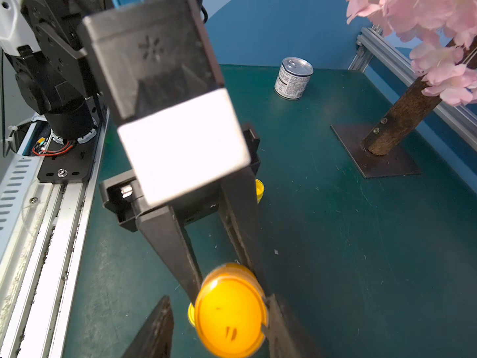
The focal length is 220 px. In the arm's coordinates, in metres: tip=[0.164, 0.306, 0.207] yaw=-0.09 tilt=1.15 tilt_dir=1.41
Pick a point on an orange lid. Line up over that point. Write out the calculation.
Orange lid: pixel (229, 324)
Going straight down, the gripper lands at: (215, 314)
Offset right in the image ≈ 0.006 m
Offset up in the image ≈ -0.003 m
Image right, in the arm's axes = (cos(yaw), sin(yaw)) = (cos(-0.09), sin(-0.09)) = (0.996, -0.090)
Image up, in the arm's axes = (-sin(yaw), cos(yaw)) = (0.090, 0.996)
Move = offset right · image right + offset up · image up = 0.006 · (0.996, -0.090) + (-0.003) · (0.090, 0.996) = (0.006, -0.004) m
New position = tip + move = (0.164, 0.306) + (0.006, -0.004) = (0.170, 0.302) m
Distance to move = √(0.006² + (-0.004)²) = 0.007 m
Lined up before moving (within 0.02 m)? 0.007 < 0.02, so yes
